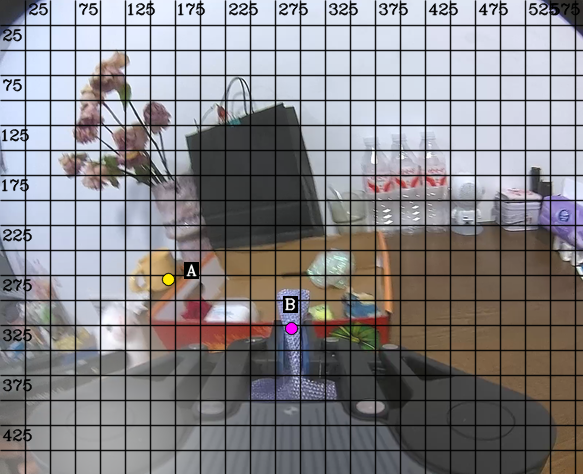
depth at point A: 61.9 cm
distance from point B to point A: 58.0 cm
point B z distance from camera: 12.7 cm
